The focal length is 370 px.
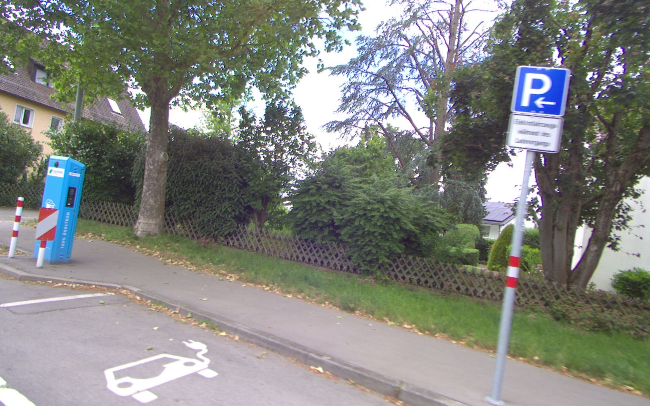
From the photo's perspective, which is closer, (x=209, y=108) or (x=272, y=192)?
(x=209, y=108)

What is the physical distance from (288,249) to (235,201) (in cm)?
293

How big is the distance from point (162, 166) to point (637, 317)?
1159 cm

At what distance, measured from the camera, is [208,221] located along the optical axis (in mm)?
11249

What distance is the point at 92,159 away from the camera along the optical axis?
12202 millimetres

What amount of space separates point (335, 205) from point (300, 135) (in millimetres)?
3207

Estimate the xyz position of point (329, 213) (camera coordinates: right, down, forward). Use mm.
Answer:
(120, 296, 10296)

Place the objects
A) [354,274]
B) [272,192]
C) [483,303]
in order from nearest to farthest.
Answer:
[483,303]
[354,274]
[272,192]

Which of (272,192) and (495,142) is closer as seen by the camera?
(495,142)

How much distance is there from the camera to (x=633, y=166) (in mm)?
9116

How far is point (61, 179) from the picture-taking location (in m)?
6.23

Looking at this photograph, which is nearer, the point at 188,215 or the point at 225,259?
the point at 225,259

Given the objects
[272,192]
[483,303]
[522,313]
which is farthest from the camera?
[272,192]

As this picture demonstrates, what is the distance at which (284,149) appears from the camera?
465 inches

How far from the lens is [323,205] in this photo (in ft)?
33.5

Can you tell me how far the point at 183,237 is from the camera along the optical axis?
1188 centimetres

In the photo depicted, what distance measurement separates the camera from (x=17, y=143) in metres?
16.5

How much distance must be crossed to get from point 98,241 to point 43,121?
20967 mm

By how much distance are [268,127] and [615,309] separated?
10.5m

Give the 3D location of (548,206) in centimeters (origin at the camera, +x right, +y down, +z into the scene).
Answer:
(598, 10, 1002)

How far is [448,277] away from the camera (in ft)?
31.2

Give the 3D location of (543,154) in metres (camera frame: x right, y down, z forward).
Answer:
(1.94, -0.41, 3.35)

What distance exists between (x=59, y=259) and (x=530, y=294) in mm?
10189
